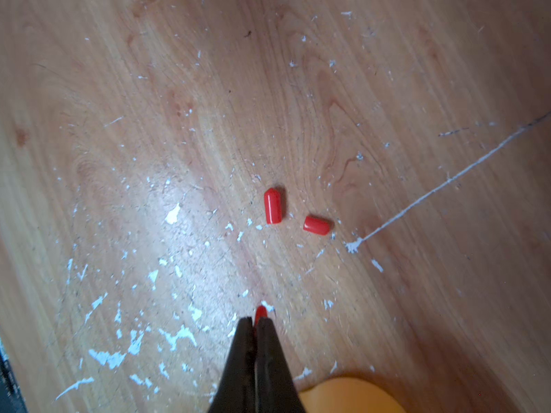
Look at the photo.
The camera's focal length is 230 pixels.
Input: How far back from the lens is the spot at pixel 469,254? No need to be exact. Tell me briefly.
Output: Depth: 16 cm.
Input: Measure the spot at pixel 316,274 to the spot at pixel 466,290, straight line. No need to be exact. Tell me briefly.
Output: Around 10 cm, point to point.
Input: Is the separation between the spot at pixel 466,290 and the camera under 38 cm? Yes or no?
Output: yes
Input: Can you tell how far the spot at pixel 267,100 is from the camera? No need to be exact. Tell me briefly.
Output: 17 cm from the camera.
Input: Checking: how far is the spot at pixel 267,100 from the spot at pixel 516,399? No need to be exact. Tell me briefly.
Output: They're about 25 cm apart.
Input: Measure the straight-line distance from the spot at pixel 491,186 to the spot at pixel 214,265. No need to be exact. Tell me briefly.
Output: The distance is about 20 cm.
